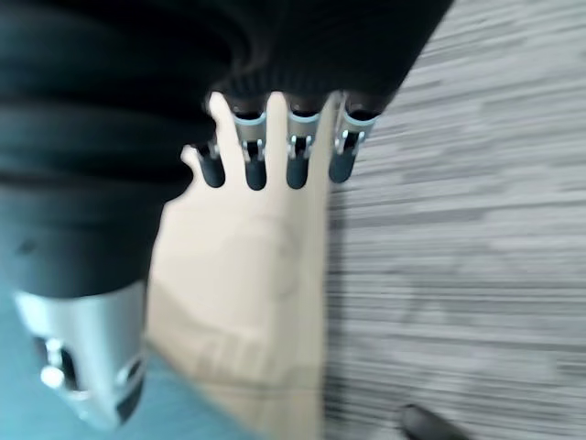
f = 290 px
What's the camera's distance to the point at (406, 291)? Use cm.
61.5
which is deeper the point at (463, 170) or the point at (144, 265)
point at (463, 170)
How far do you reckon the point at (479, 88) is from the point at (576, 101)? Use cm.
20.3
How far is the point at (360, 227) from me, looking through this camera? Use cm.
71.4
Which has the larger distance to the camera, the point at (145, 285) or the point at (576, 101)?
point at (576, 101)
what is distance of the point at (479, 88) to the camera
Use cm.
74.9
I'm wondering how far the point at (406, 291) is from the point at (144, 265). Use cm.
63.5
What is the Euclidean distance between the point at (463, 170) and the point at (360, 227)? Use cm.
26.8
